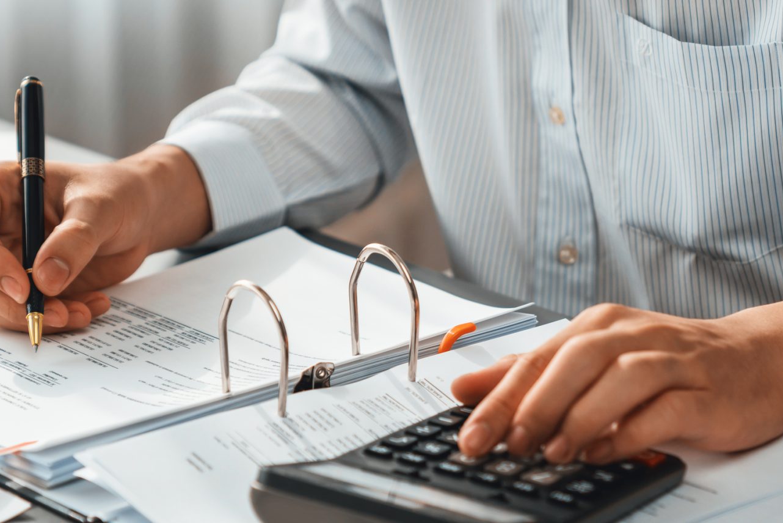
**Question:** Which has the lower depth value, the black pen or the metal binder ring at (282,342)?
**Answer:** The metal binder ring.

**Question:** Measure the width of the black pen from the image.
**Answer:** 10 mm.

**Question:** How long is the metal binder ring at (282,342), as best you can tell?
**Answer:** 59 mm.

**Question:** what is distance between the black pen at (30,190) and the metal binder ring at (282,342)
**Answer:** 221 mm.

